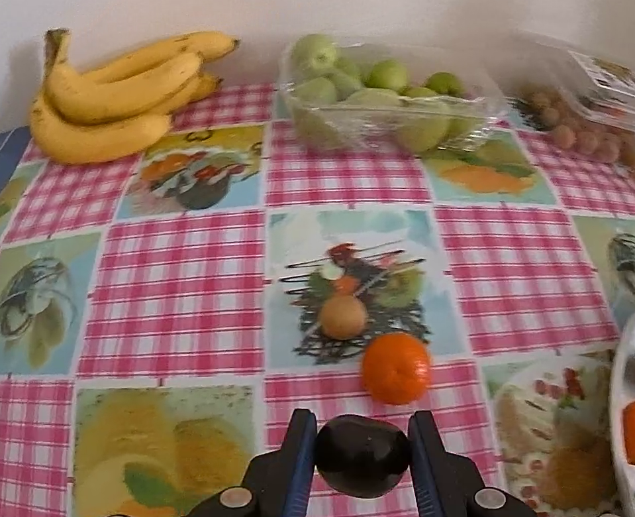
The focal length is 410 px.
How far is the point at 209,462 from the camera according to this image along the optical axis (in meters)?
0.189

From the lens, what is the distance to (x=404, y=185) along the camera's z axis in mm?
310

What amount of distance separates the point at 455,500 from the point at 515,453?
153mm

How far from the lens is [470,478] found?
7.7cm

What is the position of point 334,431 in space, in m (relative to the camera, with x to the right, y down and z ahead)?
(0.004, 0.047, 0.105)

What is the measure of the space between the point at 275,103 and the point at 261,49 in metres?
0.069

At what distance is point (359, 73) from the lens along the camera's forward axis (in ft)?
1.211

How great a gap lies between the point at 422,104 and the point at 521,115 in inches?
7.34

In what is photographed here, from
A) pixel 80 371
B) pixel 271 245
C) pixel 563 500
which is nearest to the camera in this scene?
pixel 563 500

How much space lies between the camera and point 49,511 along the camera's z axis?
16.4 centimetres

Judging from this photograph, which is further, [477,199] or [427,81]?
[427,81]

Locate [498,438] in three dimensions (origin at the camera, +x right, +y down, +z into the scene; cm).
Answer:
(10.0, 9.8, 19.4)

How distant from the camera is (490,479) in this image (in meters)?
0.180

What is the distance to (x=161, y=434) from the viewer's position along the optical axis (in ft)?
0.648

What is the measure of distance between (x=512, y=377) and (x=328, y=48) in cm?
30.4

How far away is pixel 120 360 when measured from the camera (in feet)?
0.734

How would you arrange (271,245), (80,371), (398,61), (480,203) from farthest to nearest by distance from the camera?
(398,61)
(480,203)
(271,245)
(80,371)

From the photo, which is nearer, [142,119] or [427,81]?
[142,119]

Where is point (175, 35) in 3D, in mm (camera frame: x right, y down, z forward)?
(-154, -239, 367)

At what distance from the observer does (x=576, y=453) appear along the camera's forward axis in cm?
18.4

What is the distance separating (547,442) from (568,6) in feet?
1.486

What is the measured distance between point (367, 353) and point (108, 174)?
0.285 m

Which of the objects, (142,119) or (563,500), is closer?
(563,500)
